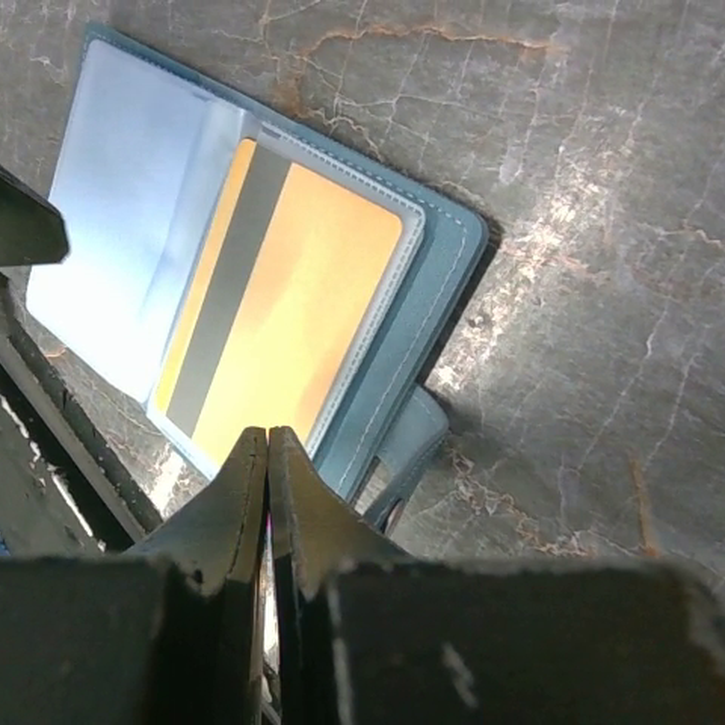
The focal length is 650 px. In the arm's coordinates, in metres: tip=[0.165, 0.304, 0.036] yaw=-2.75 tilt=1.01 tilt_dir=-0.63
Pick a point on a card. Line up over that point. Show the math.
Card: pixel (302, 316)
Going straight down, the gripper lands at: (315, 429)
Offset right in the picture ≈ -0.004 m
Offset up in the picture ≈ 0.028 m
Picture right, in the arm's axes = (cos(yaw), sin(yaw)) = (cos(-2.75), sin(-2.75)) = (-0.924, -0.382)
Picture up, in the arm's axes = (-sin(yaw), cos(yaw)) = (0.382, -0.924)
Move = offset right × picture right + offset up × picture up = -0.004 × (-0.924, -0.382) + 0.028 × (0.382, -0.924) = (0.014, -0.024) m
Target = tip + move = (0.165, 0.304) + (0.014, -0.024) = (0.179, 0.280) m
Distance to move = √(0.014² + (-0.024)²) = 0.028 m
Lined up already (within 0.02 m)? 0.028 ≥ 0.02, so no
